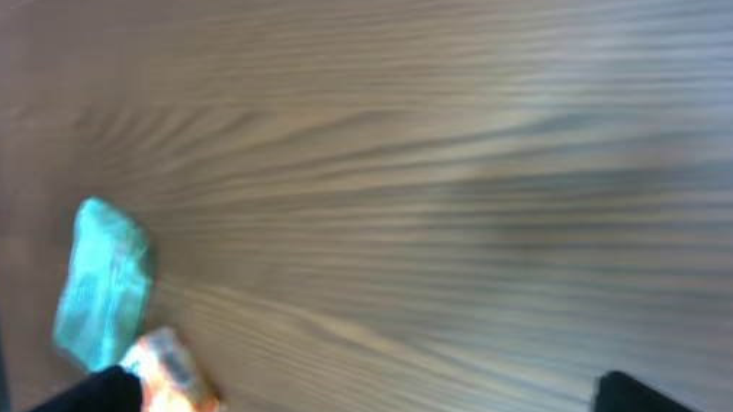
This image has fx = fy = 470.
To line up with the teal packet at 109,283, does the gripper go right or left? left
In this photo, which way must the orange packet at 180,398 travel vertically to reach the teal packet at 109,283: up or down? up
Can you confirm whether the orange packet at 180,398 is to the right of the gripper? No
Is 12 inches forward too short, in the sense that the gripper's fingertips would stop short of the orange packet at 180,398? No
